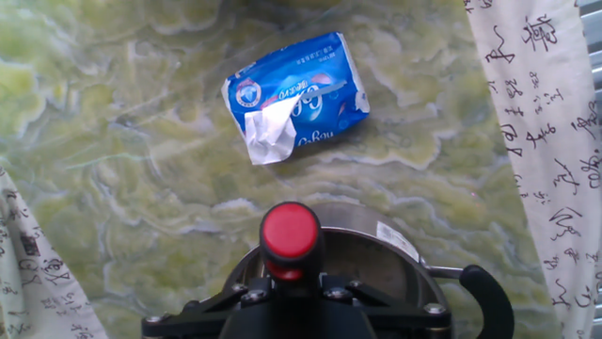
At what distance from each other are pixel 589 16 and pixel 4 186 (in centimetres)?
72.8

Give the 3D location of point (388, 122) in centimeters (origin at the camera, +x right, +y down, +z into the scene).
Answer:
(9.8, -4.9, 48.9)

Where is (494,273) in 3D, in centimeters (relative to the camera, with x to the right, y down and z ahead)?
(23.0, 13.0, 51.6)

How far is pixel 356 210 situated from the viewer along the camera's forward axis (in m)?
0.466

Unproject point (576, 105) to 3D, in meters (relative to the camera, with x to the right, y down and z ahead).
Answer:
(0.285, -0.062, 0.447)

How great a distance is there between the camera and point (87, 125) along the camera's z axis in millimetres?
546

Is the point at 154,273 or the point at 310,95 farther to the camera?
the point at 154,273

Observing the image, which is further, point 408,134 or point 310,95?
point 408,134

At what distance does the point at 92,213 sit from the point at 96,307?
14.9 centimetres

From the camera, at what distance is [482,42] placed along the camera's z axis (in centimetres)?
45.0

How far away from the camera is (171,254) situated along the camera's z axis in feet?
1.907

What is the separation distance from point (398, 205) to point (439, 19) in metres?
0.214

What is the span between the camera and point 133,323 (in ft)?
2.042

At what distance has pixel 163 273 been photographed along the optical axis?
59.1 cm

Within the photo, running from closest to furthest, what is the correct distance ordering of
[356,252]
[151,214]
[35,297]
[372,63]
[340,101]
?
[340,101]
[372,63]
[356,252]
[151,214]
[35,297]

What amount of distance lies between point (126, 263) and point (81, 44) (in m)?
0.293

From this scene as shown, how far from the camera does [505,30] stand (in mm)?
428

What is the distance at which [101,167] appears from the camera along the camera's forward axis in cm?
56.0

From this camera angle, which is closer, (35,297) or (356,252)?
(356,252)

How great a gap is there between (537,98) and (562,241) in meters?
0.172

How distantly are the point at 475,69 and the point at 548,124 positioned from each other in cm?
10.1

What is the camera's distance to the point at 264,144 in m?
0.471

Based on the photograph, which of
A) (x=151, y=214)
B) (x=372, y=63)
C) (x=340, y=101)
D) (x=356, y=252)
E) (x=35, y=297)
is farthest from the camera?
(x=35, y=297)
